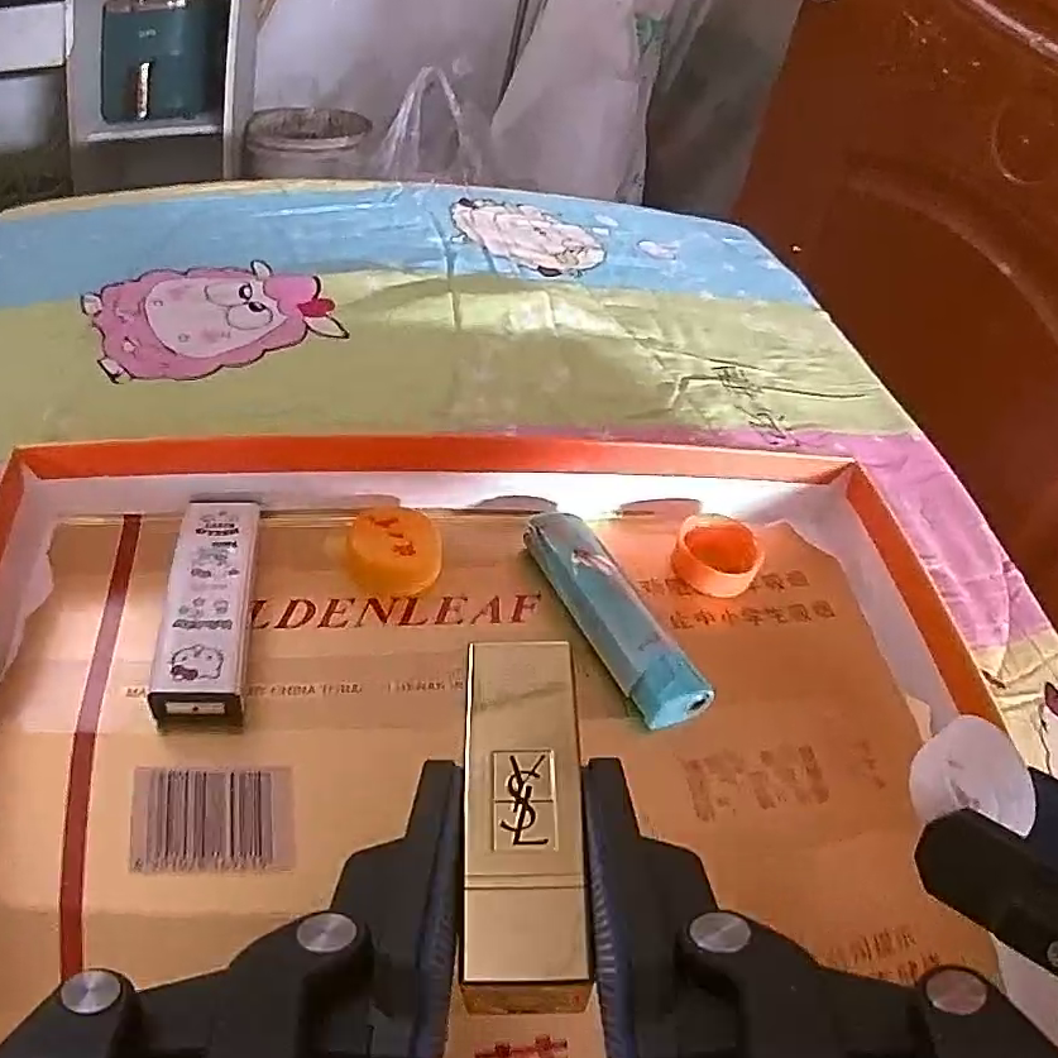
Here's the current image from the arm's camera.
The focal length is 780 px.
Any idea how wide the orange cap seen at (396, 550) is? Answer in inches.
About 1.2 inches.
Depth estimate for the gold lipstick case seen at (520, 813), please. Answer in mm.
About 110 millimetres.
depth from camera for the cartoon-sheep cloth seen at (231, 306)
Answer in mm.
About 330 millimetres.
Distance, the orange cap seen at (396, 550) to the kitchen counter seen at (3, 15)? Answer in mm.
About 1494 millimetres.
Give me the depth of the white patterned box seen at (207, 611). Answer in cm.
About 20.0 centimetres.
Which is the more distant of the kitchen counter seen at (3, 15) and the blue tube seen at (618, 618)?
The kitchen counter.
